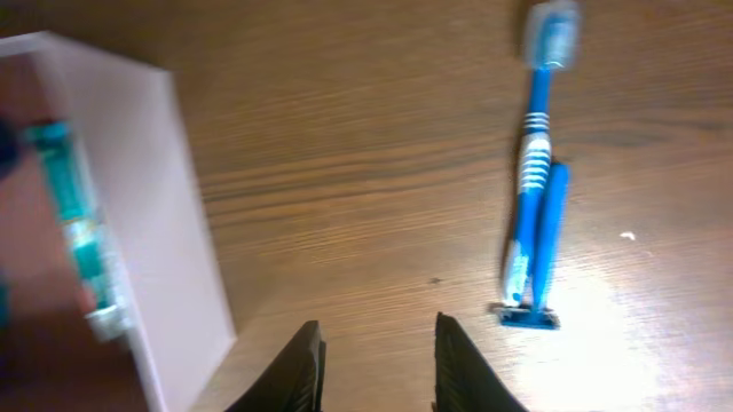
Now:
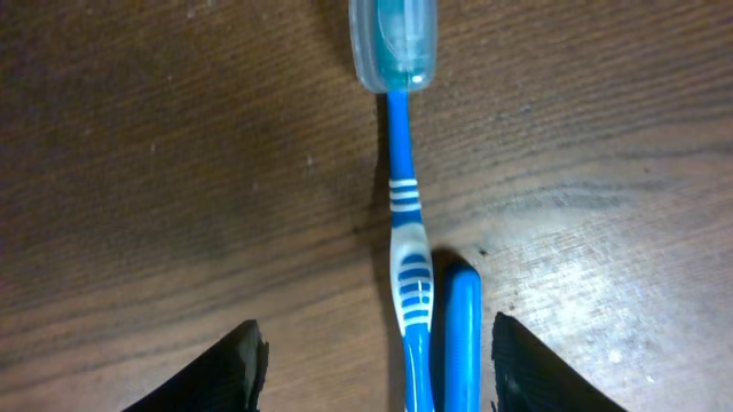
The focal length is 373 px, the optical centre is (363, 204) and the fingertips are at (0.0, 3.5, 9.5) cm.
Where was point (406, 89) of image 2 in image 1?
[552, 70]
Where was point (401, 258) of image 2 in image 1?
[532, 150]
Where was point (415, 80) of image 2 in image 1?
[554, 64]
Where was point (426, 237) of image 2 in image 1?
[549, 139]
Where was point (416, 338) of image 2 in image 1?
[533, 193]
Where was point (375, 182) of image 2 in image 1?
[517, 114]
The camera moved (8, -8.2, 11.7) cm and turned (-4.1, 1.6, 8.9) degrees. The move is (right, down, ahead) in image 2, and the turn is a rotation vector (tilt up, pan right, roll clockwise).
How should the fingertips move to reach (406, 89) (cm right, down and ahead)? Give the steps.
Match in image 1: (552, 70)
Lens distortion: small
Without the rotation = (552, 70) rotated by (4.1, -1.6, -8.9) degrees = (519, 13)
Shift in x = 519 − 406 = 113 px
Pixels from centre = 519 − 363 = 156 px
Depth = (focal length × move right − pixels from centre × move ahead) ÷ shift = (373 × 8 − 156 × 11.7) ÷ 113 = (2984 − 1825.2) ÷ 113 = 1158.8 ÷ 113 = 10.3 cm
Right of the camera = (x − centre x) × depth ÷ focal length = (406 − 363) × 10.3 ÷ 373 = 1.2 cm
Down from the camera = (y − centre y) × depth ÷ focal length = (89 − 204) × 10.3 ÷ 373 = -3.2 cm
Offset = (right, down, depth) − fingertips = (1.2, -3.2, 10.3) − (0.0, 3.5, 9.5) = (1.2, -6.7, 0.8) cm
Between the fingers? no
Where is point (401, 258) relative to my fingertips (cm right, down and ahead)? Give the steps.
Match in image 1: (532, 150)
Lens distortion: small
Without the rotation = (532, 150) rotated by (4.1, -1.6, -8.9) degrees = (510, 98)
Shift in y = 98 − 258 = -160 px
Pixels from centre = 98 − 204 = -106 px
Depth = (focal length × move down − pixels from centre × move ahead) ÷ shift = (373 × (-8.2) − (-106) × 11.7) ÷ (-160) = (-3058.6 − (-1240.2)) ÷ (-160) = -1818.4 ÷ (-160) = 11.4 cm
Right of the camera = (x − centre x) × depth ÷ focal length = (401 − 363) × 11.4 ÷ 373 = 1.2 cm
Down from the camera = (y − centre y) × depth ÷ focal length = (258 − 204) × 11.4 ÷ 373 = 1.7 cm
Offset = (right, down, depth) − fingertips = (1.2, 1.7, 11.4) − (0.0, 3.5, 9.5) = (1.2, -1.8, 1.9) cm
Between the fingers? no
